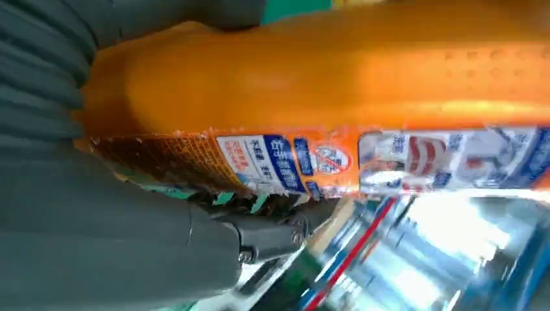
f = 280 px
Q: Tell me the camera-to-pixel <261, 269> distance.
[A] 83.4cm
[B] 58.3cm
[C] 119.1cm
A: A
